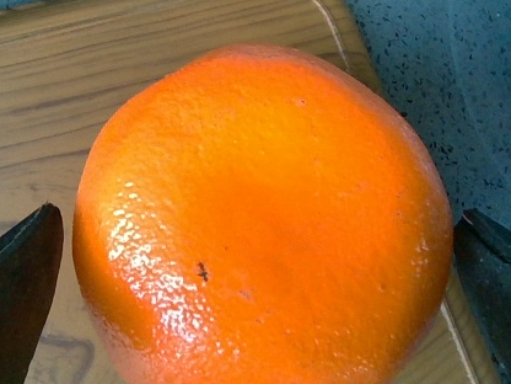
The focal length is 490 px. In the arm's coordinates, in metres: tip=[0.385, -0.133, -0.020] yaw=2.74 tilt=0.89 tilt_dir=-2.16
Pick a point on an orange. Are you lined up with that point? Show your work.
Orange: at (263, 223)
Spot straight below the gripper: (254, 222)
Gap right in the image ≈ -0.007 m
Gap up in the image ≈ -0.004 m
Image right, in the arm's axes = (cos(yaw), sin(yaw)) = (cos(2.74), sin(2.74)) = (-0.920, 0.391)
Image up, in the arm's axes = (-sin(yaw), cos(yaw)) = (-0.391, -0.920)
Move = gap right × image right + gap up × image up = -0.007 × (-0.920, 0.391) + (-0.004) × (-0.391, -0.920) = (0.008, 0.001) m
Target = tip + move = (0.385, -0.133) + (0.008, 0.001) = (0.393, -0.132) m
Length of the move = √(0.008² + 0.001²) = 0.008 m
Lined up (within 0.02 m)? 0.008 < 0.02, so yes
